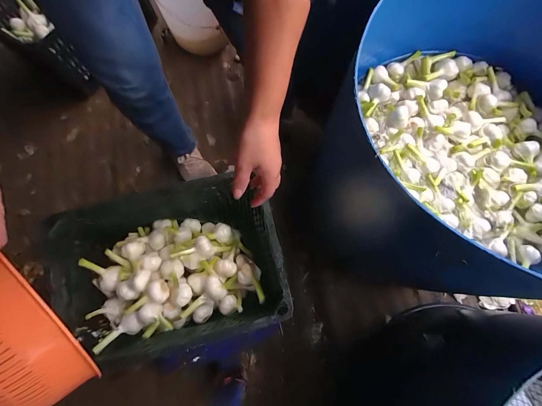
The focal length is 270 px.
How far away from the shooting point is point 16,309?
8.94 inches

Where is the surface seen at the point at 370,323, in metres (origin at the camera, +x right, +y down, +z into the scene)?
(0.267, 0.326, 0.740)

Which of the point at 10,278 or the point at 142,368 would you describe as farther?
the point at 142,368

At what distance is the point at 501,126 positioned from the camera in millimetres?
645

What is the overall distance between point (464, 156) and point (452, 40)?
32.3cm

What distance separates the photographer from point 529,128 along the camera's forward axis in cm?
64.7

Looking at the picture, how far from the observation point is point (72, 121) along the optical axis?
3.181 ft

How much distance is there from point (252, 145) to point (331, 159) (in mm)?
436

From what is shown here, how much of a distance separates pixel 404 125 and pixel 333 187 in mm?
221

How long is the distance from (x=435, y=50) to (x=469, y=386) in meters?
0.776

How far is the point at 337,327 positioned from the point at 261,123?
2.186ft

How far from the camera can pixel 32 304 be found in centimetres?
23.1

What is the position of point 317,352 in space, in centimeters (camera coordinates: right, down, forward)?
(13.1, 42.0, 77.1)

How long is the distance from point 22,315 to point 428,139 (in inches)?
29.27

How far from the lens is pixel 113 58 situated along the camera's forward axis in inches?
17.72

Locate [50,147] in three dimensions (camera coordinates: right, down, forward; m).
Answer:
(-0.749, -0.188, 0.934)

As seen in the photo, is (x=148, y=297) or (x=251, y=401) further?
(x=251, y=401)

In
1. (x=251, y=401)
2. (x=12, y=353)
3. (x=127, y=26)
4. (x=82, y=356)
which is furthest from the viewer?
(x=251, y=401)

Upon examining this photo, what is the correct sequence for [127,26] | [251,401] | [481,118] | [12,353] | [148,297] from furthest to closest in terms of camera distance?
[251,401], [481,118], [148,297], [127,26], [12,353]

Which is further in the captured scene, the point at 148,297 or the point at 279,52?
the point at 148,297

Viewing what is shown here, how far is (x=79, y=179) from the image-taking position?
3.015 feet

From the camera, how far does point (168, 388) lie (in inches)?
29.64

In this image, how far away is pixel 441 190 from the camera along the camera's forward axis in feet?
1.976
